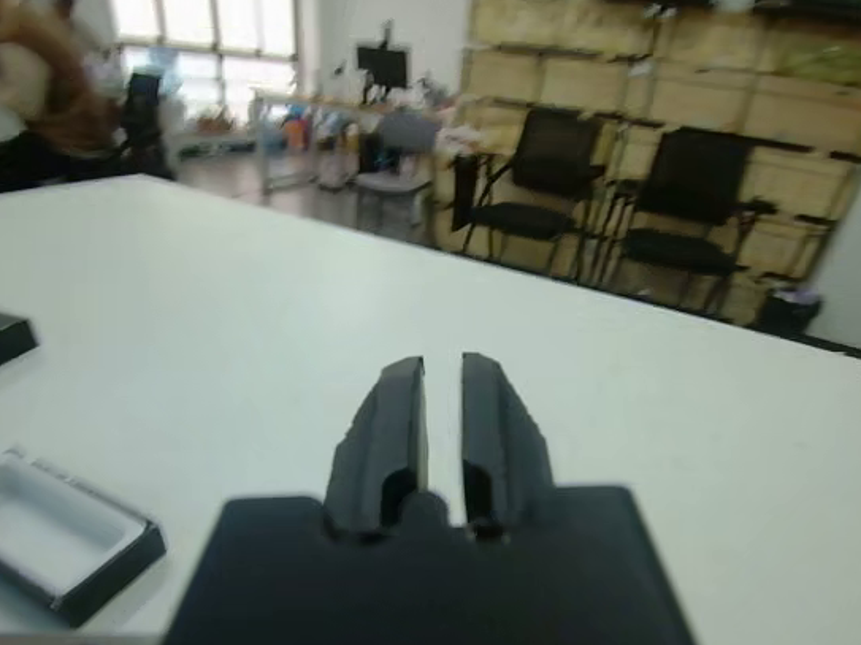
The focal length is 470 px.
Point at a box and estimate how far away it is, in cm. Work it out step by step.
Pixel: (37, 533)
Endpoints: (6, 572), (77, 479)
Size in the image = √((77 - 6)² + (572 - 479)²) = 117 px
Actual size ≈ 5.2 cm
Depth = focal length × actual size / size in the image = 470 × 5.2 / 117 = 20.9 cm
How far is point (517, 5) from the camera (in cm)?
286.1
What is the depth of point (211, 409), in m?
0.330
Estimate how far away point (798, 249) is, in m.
2.482
